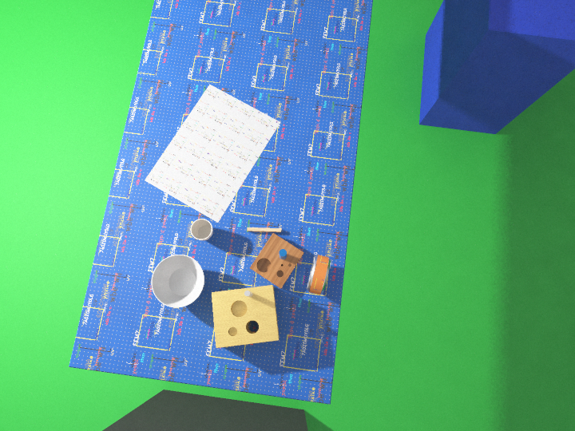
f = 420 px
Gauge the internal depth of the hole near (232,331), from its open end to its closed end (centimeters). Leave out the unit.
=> 1.1
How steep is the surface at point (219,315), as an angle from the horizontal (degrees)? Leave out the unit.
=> 0
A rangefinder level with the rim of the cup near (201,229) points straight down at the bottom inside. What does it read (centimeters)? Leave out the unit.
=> 4.0
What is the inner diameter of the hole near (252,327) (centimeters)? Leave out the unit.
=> 2.8
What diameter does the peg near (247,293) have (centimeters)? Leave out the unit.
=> 1.1
